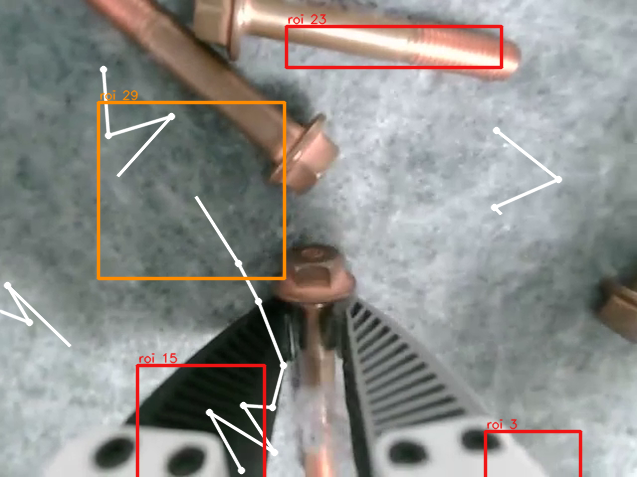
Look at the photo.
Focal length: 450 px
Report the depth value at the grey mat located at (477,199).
The grey mat located at (477,199) sits about 0.123 meters away.

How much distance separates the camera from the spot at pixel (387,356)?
About 0.101 meters from the camera.

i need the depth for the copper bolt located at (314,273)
It's roughly 0.107 meters from the lens.

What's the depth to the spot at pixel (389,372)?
Roughly 0.096 meters from the viewpoint.

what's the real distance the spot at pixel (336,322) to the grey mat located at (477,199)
Around 0.051 meters.

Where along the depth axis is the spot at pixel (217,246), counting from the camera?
Close to 0.113 meters.

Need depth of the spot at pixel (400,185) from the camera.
About 0.118 meters.

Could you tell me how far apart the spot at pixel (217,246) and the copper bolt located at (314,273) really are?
About 0.026 meters.

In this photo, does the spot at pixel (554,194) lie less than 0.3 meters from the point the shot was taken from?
yes

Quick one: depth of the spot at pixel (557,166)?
0.125 meters or so.

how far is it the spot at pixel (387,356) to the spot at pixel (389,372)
roughly 0.005 meters

